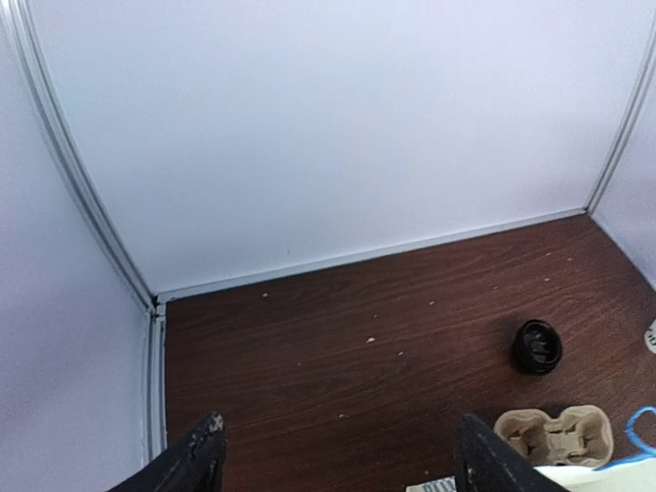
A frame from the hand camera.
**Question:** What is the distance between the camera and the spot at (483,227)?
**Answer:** 0.768 metres

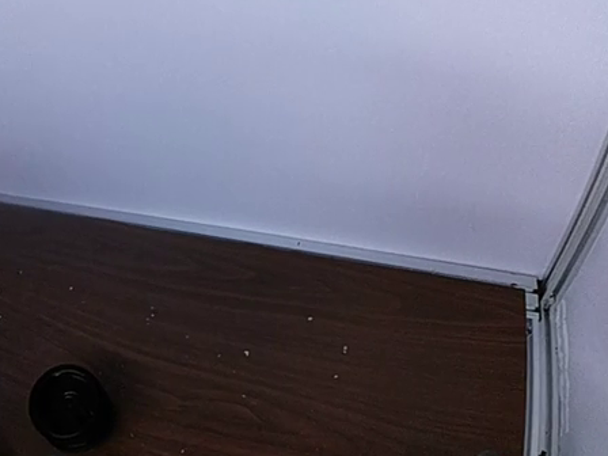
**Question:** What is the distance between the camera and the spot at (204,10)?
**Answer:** 0.435 metres

